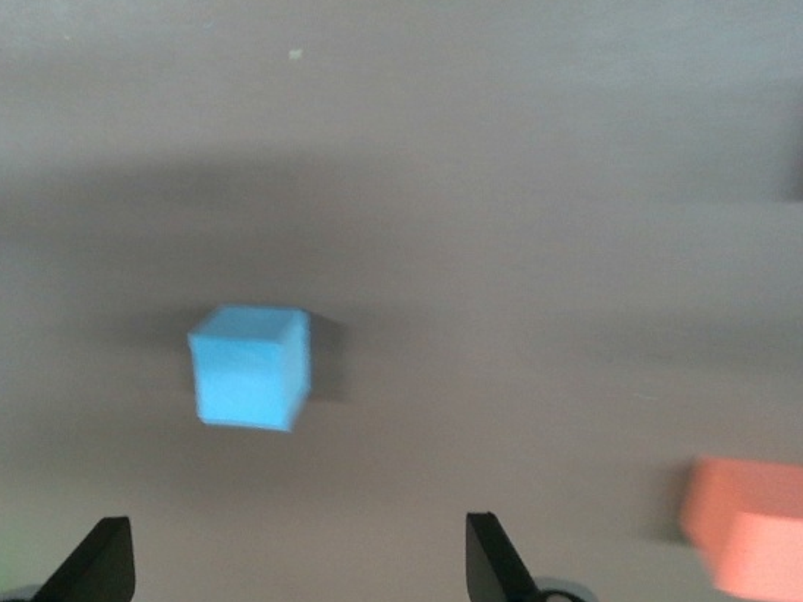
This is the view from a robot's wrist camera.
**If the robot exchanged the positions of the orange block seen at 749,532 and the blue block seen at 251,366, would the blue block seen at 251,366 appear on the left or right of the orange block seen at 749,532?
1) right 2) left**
1) right

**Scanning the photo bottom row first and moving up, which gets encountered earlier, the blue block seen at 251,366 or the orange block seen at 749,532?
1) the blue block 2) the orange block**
2) the orange block

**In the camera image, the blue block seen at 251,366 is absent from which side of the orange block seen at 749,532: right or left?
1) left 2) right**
2) right

